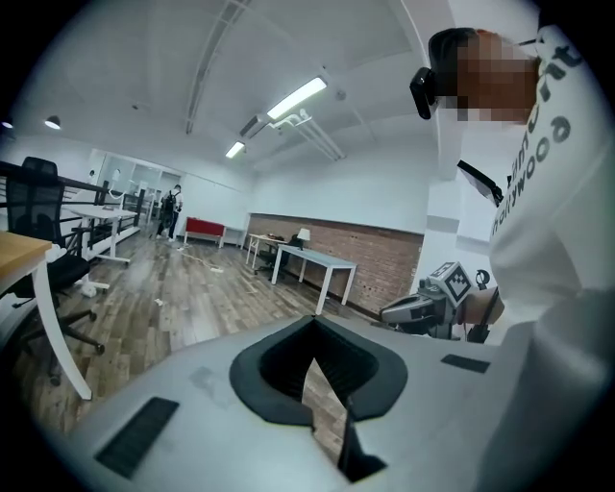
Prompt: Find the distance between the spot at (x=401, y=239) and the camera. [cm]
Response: 198.0 cm, roughly.

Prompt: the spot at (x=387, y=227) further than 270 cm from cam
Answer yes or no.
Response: No

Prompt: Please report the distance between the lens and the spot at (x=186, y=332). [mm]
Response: Roughly 864 mm.

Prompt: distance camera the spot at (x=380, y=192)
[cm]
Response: It's 217.8 cm away.

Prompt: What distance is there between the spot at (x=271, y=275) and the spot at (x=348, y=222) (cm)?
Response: About 194.8 cm.

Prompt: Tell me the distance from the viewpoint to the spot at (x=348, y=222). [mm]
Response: Roughly 2513 mm from the viewpoint.

